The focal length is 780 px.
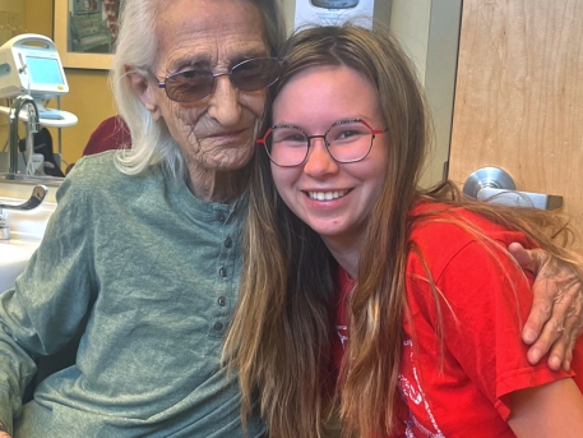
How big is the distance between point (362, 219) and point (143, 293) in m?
0.41

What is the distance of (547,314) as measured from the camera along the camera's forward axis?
0.91 m

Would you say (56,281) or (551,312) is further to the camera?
(56,281)

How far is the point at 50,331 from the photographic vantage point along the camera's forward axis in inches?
51.0

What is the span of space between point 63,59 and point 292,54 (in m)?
0.93

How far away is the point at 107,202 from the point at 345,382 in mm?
480

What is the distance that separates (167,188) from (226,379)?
319 millimetres

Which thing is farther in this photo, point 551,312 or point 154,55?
point 154,55

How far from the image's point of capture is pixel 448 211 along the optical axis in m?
1.00

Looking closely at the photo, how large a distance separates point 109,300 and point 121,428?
203 millimetres

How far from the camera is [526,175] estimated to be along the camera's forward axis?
131 centimetres

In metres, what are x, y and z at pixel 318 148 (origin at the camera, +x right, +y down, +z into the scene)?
(0.03, -0.09, 1.00)

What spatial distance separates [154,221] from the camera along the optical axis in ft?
4.07

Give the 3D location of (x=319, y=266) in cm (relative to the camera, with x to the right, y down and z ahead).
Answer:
(4, 7, 118)

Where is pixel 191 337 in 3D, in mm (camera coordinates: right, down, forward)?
(-157, 187, 1223)

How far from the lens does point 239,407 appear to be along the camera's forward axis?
4.03 feet

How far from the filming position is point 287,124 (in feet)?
3.40

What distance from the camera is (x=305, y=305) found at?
3.83 ft

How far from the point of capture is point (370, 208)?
3.35 feet

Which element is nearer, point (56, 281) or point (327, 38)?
point (327, 38)

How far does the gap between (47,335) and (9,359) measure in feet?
0.24
